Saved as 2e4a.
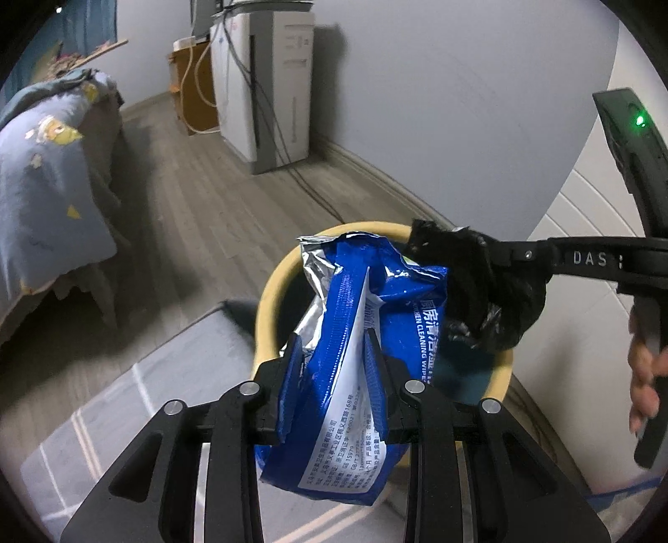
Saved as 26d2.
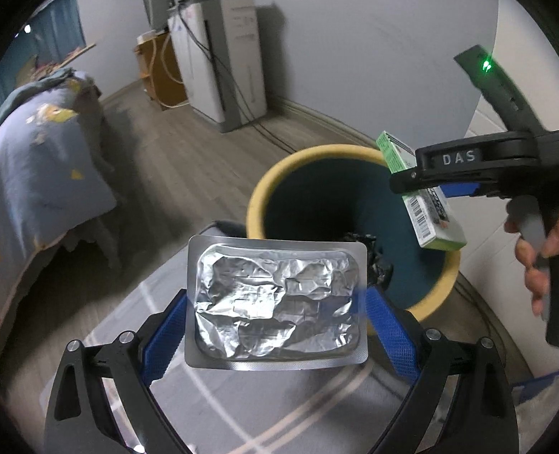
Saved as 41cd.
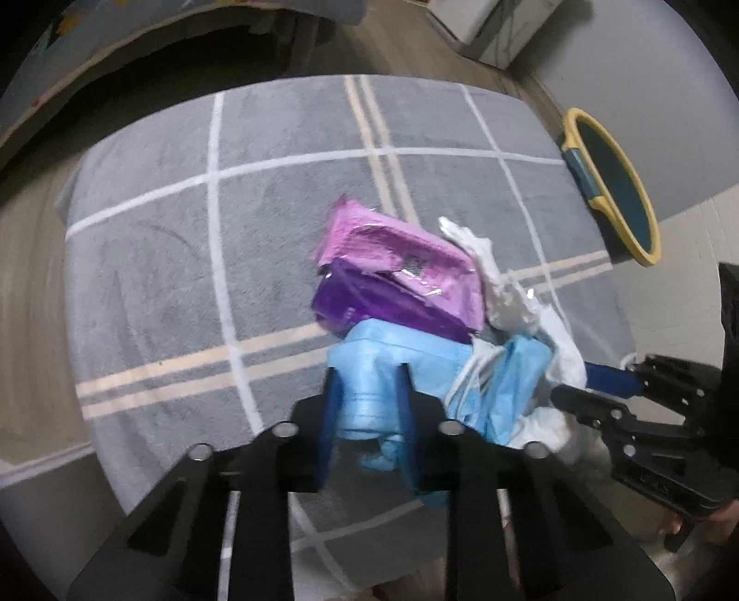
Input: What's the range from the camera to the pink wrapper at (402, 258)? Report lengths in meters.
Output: 0.168 metres
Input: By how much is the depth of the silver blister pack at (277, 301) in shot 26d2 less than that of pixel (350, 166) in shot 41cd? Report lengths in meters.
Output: 0.086 metres
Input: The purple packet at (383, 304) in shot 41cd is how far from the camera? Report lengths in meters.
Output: 0.146 metres
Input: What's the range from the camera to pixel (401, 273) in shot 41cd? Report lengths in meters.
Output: 0.171 metres
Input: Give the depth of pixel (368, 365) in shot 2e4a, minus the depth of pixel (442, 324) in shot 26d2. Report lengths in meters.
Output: -0.265 metres
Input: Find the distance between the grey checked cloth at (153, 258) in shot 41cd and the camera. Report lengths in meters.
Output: 0.139 metres
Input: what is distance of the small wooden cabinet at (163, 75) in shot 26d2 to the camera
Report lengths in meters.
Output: 0.937 metres
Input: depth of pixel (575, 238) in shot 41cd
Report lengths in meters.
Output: 0.232 metres
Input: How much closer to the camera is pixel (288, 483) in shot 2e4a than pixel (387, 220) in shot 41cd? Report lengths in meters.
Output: 0.077 metres
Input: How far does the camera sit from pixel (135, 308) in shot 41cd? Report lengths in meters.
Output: 0.130 metres
